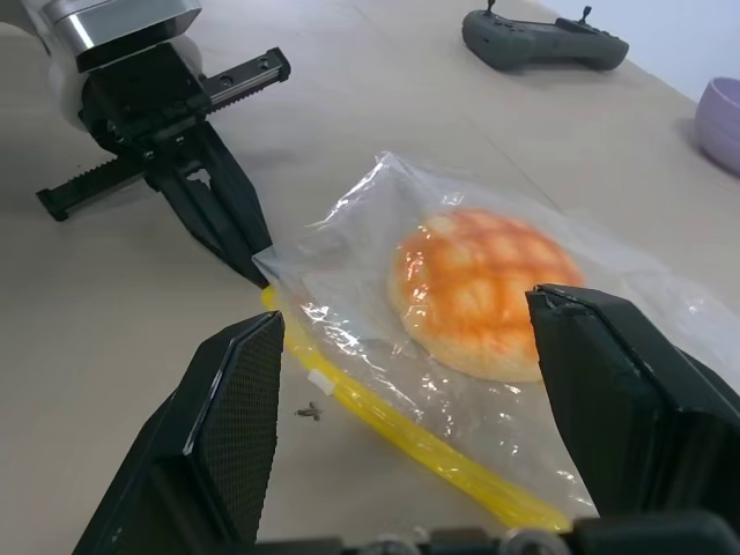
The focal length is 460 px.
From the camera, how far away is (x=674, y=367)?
62 mm

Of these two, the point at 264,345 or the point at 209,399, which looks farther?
the point at 264,345

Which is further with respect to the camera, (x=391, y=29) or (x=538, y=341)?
(x=391, y=29)

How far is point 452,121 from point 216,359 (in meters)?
0.293

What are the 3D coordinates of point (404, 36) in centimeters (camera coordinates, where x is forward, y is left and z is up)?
(42.6, -3.6, 22.6)

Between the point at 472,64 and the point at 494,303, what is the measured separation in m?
0.317

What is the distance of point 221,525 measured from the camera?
6.5 cm

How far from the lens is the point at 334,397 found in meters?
0.172

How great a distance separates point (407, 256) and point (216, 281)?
8.4 cm

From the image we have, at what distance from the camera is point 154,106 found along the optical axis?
0.622ft

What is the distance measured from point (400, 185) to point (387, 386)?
11.5cm

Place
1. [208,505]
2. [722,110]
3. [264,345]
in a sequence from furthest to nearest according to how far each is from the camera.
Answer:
[722,110] → [264,345] → [208,505]

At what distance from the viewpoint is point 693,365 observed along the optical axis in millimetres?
62

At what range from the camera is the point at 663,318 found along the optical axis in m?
0.219

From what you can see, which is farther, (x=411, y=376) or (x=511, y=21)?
(x=511, y=21)

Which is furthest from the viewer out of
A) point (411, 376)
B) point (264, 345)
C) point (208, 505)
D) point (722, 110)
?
point (722, 110)

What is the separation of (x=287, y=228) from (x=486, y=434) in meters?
0.121

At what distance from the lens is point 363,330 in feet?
0.612

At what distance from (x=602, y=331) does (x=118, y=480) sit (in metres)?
0.073

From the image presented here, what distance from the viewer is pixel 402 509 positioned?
0.148 metres

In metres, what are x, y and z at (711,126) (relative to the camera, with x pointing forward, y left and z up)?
(0.383, -0.293, 0.127)

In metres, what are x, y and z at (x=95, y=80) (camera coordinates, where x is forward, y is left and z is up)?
(0.178, 0.106, 0.078)

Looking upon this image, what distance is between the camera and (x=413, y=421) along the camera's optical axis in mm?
164
